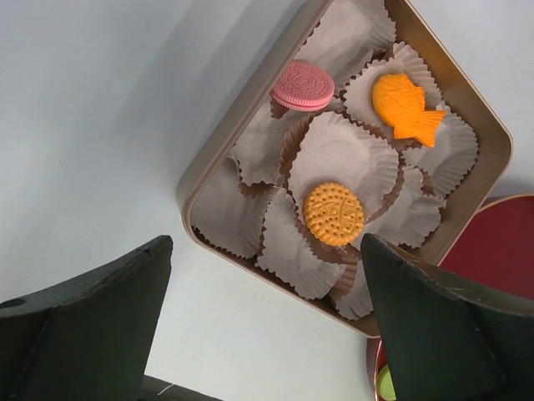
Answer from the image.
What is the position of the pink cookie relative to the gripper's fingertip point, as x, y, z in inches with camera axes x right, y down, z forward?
(1.0, -3.6, 2.3)
